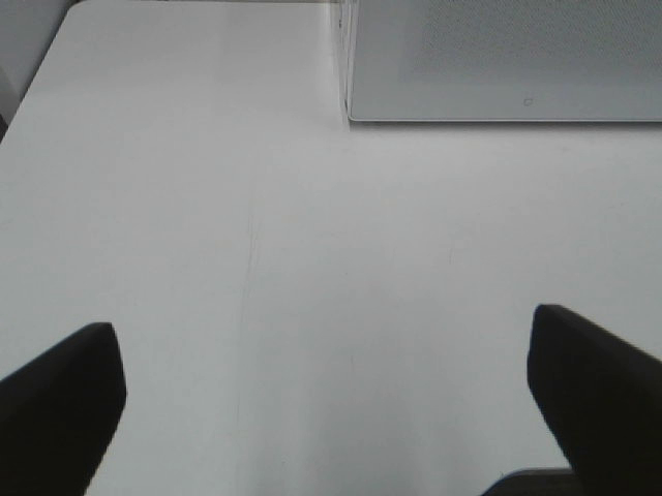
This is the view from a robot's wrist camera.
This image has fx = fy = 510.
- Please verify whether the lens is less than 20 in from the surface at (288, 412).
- yep
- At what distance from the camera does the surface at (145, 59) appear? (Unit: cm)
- 58.4 cm
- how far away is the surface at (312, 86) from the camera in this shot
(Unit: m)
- 0.560 m
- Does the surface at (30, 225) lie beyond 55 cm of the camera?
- nope
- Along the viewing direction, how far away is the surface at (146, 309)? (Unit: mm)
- 391 mm
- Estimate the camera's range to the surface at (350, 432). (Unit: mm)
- 339 mm
